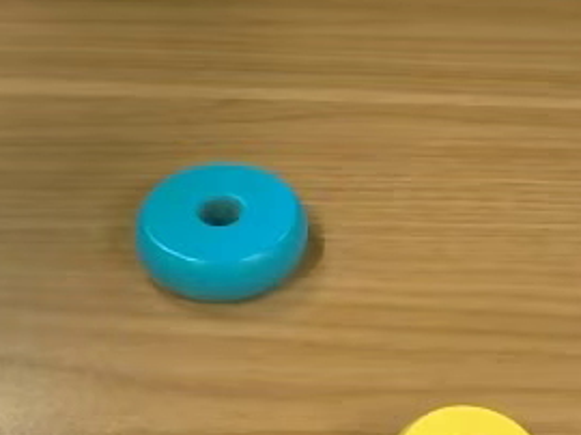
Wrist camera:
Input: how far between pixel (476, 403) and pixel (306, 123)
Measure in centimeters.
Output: Roughly 17.0 centimeters in a straight line.
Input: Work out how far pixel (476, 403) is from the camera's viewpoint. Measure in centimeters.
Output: Roughly 27.3 centimeters from the viewpoint.
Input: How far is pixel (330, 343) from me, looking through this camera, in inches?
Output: It's 11.5 inches away.
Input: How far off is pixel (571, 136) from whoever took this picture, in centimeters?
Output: Around 38.8 centimeters.
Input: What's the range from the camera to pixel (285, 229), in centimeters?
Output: That's 30.8 centimeters.
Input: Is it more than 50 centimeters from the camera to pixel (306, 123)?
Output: no
